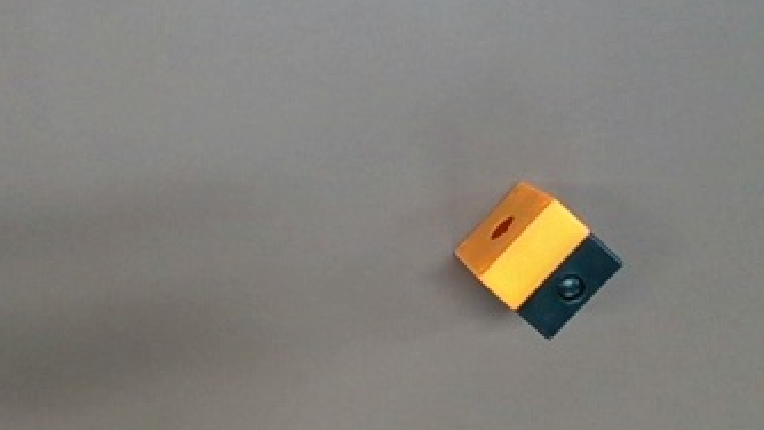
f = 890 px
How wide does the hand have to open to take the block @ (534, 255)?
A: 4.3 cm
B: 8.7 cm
B: 8.7 cm
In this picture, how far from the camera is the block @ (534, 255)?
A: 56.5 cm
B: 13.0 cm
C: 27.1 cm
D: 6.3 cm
A: 56.5 cm
